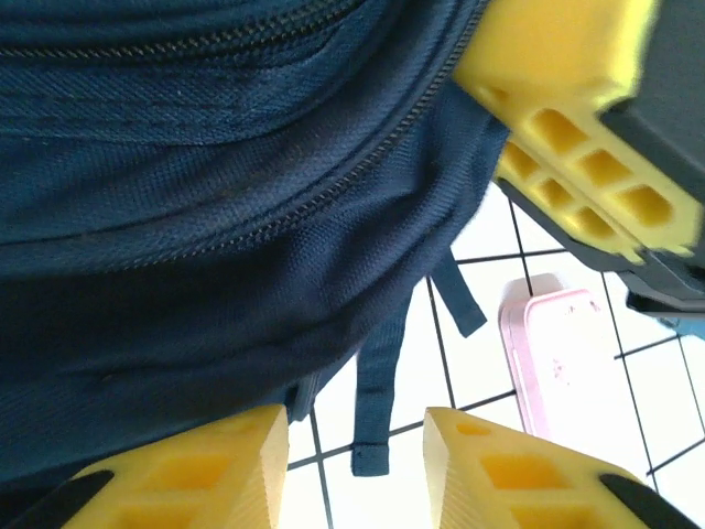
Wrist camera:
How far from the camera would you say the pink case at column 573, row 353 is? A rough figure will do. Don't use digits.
Thirty-two centimetres.

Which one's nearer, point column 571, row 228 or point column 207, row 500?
Point column 207, row 500.

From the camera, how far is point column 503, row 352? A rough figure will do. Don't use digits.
Thirty-two centimetres.

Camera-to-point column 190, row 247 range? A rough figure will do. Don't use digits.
Seven centimetres.

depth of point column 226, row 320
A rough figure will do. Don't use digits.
Nine centimetres.

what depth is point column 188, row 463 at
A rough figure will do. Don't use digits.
Seven centimetres.

